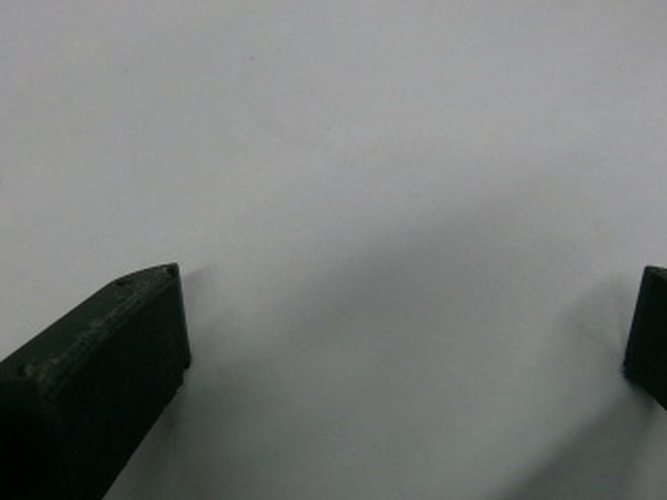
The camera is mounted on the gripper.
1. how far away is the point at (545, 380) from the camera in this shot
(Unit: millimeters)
94 millimeters
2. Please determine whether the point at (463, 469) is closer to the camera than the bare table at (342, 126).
yes
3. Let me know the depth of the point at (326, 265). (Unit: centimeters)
11.0 centimeters
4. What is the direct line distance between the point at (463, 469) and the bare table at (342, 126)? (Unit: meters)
0.092 meters
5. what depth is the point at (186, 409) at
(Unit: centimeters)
9.2 centimeters
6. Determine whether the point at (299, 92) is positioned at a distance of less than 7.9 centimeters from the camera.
no
